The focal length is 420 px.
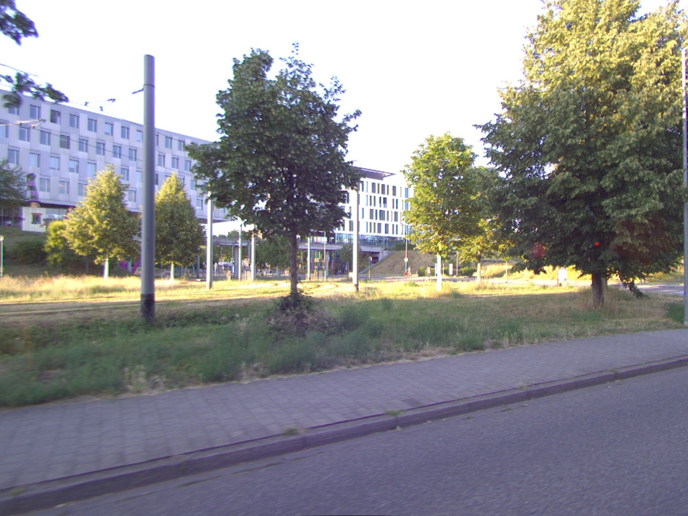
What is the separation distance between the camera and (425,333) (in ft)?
25.1

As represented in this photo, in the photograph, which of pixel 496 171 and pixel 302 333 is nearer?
pixel 302 333

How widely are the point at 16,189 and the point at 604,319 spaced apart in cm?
6985

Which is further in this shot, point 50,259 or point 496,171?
point 50,259

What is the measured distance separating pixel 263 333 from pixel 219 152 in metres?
3.64

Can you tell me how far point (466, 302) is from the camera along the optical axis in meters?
16.6

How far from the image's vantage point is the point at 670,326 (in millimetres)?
10281

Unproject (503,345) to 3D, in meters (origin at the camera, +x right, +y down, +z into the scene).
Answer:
(2.91, 1.52, 7.63)

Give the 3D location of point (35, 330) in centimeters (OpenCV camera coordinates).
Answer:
(-631, 141, 879)

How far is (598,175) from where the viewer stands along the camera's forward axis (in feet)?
41.5

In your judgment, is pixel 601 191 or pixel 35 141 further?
pixel 35 141

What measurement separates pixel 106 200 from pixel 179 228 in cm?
663

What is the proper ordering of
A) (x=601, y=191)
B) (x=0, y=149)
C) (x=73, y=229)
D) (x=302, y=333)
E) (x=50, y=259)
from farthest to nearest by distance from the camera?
1. (x=0, y=149)
2. (x=50, y=259)
3. (x=73, y=229)
4. (x=601, y=191)
5. (x=302, y=333)

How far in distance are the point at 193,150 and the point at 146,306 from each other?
4172 mm

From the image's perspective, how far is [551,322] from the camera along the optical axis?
9.83 metres

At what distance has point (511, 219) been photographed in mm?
15185

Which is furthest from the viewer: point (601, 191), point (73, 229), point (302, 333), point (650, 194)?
point (73, 229)

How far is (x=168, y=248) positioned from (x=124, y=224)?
4.83 m

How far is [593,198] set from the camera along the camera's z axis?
1238cm

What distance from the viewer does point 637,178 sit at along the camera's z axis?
12384 mm

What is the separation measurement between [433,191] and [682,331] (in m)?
13.1

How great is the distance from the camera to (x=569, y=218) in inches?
502

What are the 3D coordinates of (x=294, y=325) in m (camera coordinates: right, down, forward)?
(-1.04, 1.37, 8.98)
